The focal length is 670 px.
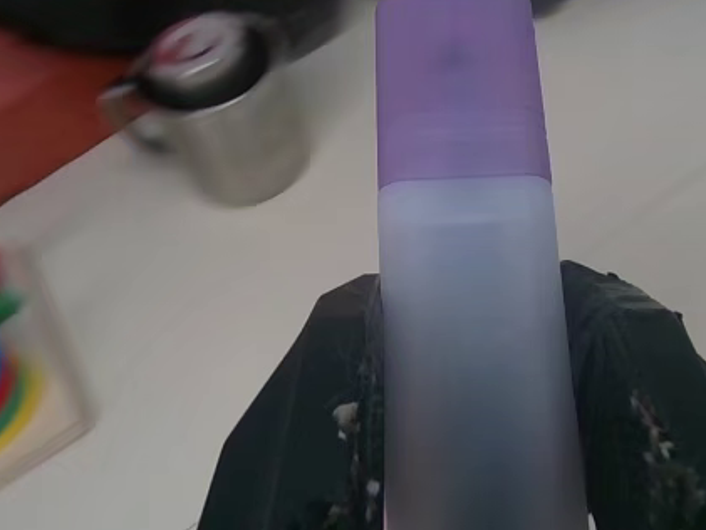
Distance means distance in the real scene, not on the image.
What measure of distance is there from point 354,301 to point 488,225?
0.80 inches

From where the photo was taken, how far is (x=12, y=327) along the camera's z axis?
0.354 m

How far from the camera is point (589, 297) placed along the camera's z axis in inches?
3.15

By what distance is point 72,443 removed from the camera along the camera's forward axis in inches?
12.43

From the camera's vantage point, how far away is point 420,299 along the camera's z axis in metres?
0.085

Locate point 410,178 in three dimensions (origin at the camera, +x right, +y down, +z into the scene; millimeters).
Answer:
(8, -12, 90)

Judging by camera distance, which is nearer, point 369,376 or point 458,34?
point 369,376

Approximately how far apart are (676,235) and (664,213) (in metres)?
0.014

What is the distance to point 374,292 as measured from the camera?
88mm

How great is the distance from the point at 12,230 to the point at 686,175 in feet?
1.251

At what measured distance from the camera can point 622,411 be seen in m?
0.067

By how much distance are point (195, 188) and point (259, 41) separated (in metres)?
0.100

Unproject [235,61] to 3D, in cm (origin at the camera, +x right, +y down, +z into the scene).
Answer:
(-5.7, -10.0, 32.6)

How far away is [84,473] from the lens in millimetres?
306

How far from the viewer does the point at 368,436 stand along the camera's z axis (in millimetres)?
71

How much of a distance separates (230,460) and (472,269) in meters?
0.038

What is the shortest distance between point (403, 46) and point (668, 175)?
26.2 cm

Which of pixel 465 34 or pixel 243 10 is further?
pixel 243 10

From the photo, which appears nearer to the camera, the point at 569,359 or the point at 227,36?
the point at 569,359

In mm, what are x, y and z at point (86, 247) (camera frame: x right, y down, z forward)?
(-149, -10, 388)

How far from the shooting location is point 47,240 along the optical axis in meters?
0.400

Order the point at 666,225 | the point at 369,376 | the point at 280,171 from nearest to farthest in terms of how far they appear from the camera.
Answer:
the point at 369,376 → the point at 666,225 → the point at 280,171

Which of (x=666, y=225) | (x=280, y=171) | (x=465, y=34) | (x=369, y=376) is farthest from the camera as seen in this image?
(x=280, y=171)
